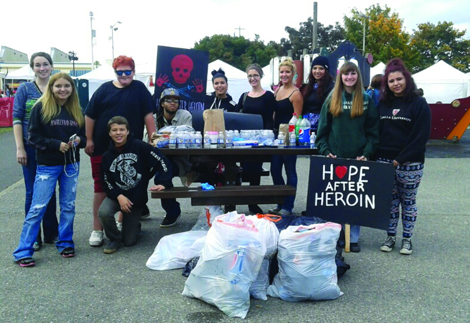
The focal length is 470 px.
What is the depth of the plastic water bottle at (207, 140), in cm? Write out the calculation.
Endpoints: (207, 131), (206, 148)
Actual span: about 17.1 cm
Span in the image = sqrt((207 - 206)^2 + (148 - 131)^2) = 17 px
Depth = focal length * actual span / span in the image = 470 * 17.1 / 17 = 472.8 cm
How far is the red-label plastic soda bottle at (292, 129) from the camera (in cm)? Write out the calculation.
Endpoints: (293, 112), (291, 146)
Actual span: about 36.8 cm
Span in the image = sqrt((293 - 291)^2 + (146 - 112)^2) = 34 px
Depth = focal length * actual span / span in the image = 470 * 36.8 / 34 = 508.7 cm
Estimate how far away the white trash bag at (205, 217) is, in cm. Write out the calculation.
Endpoints: (219, 205), (194, 230)
Actual span: about 35.9 cm
Span in the image = sqrt((219 - 194)^2 + (230 - 205)^2) = 35 px
Depth = focal length * actual span / span in the image = 470 * 35.9 / 35 = 482.1 cm
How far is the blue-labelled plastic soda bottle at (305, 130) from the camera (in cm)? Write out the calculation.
Endpoints: (304, 115), (302, 146)
Actual span: about 32.8 cm
Span in the image = sqrt((304 - 302)^2 + (146 - 115)^2) = 31 px
Depth = focal length * actual span / span in the image = 470 * 32.8 / 31 = 497.3 cm
